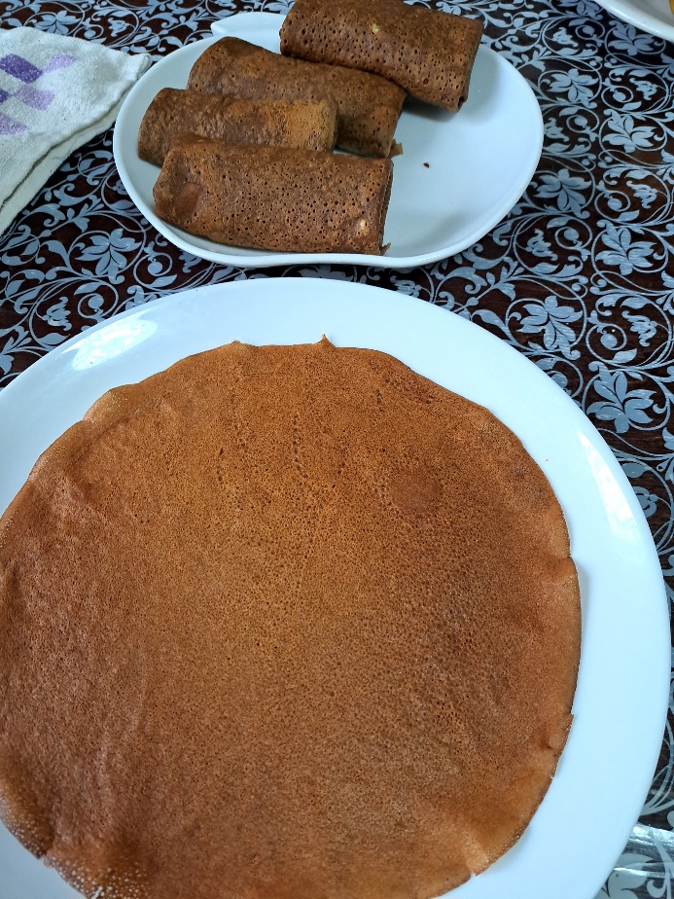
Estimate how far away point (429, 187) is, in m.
0.340
